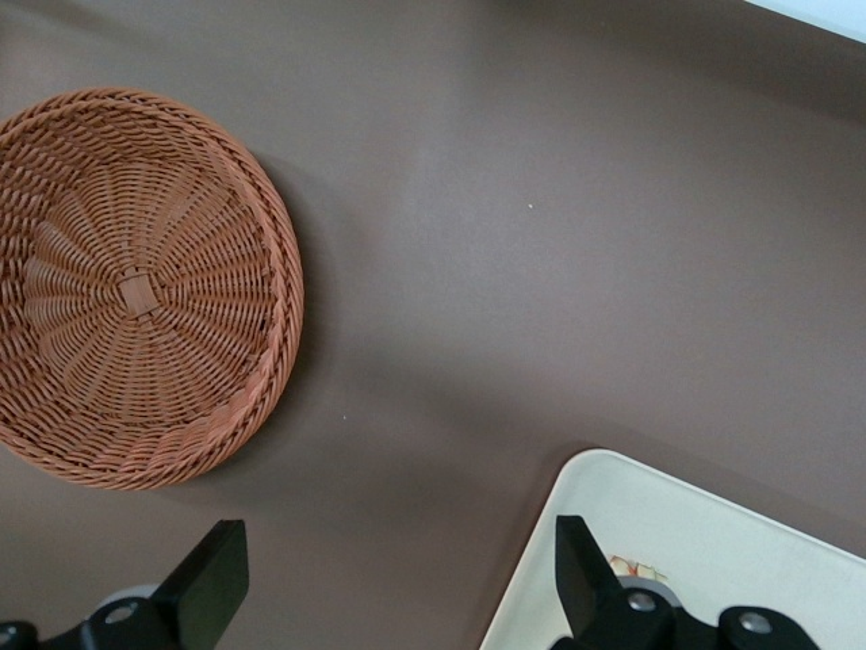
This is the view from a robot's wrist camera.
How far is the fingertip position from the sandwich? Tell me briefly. Estimated at 32.3 centimetres.
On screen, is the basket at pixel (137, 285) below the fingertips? No.
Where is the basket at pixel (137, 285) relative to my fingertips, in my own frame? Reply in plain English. Approximately 23.4 centimetres to the left, 4.6 centimetres up and 28.0 centimetres forward.
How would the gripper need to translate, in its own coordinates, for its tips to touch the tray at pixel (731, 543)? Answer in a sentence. You'd move 24.0 centimetres to the right, 14.7 centimetres down and 21.5 centimetres forward.
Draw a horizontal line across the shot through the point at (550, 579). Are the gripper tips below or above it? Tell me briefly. The gripper tips appear above the point at (550, 579) in the shot.
